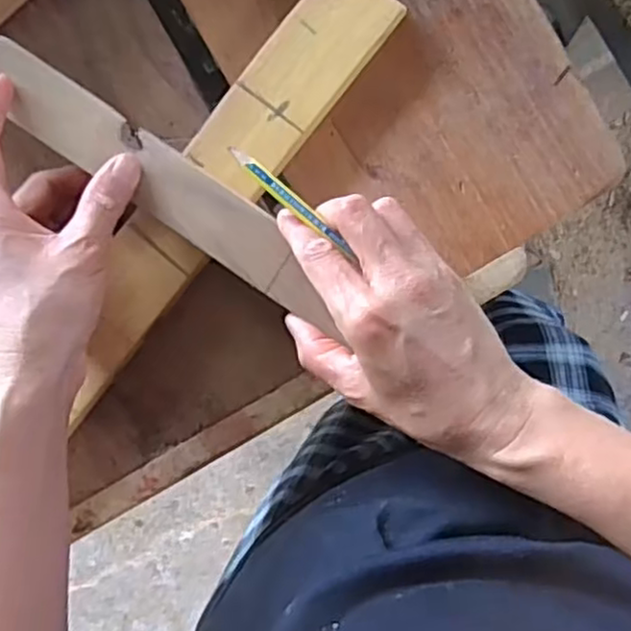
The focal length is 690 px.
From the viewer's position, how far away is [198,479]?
1313 millimetres

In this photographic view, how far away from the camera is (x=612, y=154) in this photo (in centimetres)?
36.5

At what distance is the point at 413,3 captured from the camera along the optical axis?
0.38 meters

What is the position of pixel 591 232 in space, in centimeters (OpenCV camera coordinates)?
(47.9, -14.3, 115.0)

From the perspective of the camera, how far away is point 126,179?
0.37m

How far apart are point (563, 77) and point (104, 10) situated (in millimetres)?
272

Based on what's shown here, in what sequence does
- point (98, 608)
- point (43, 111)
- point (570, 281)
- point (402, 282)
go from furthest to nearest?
point (98, 608) > point (570, 281) > point (43, 111) > point (402, 282)

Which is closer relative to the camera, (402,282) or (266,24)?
(402,282)

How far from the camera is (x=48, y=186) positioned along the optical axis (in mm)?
385

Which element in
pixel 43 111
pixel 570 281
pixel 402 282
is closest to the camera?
pixel 402 282

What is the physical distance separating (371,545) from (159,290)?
176 millimetres

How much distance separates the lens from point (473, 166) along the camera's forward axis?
0.38 metres

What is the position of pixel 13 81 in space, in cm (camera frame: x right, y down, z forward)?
(-16.3, -12.8, 38.1)

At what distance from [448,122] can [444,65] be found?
33 millimetres

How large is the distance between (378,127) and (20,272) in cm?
19.9

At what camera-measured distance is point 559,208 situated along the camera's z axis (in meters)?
0.37

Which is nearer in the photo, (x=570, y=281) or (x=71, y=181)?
(x=71, y=181)

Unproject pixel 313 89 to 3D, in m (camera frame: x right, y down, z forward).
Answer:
(-0.001, -0.126, 0.376)

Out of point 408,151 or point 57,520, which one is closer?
point 57,520

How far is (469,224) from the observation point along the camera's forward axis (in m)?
0.38

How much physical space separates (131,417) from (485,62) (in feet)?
0.95

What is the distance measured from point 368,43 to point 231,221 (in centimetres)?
12.4

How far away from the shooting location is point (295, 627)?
0.31m
